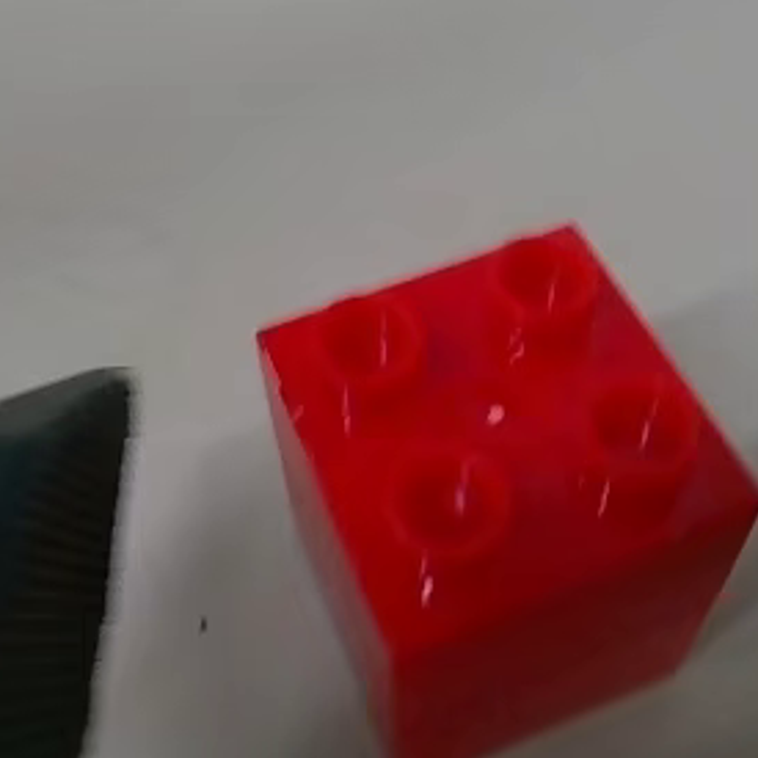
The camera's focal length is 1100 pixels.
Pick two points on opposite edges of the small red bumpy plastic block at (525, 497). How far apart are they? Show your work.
Actual size ≈ 4.1 cm
Endpoints: (438, 267), (602, 700)
Apparent size = sqrt((602 - 438)^2 + (700 - 267)^2) = 463 px
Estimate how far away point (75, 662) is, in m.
0.082
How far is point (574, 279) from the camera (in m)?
0.094
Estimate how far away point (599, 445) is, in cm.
8.4
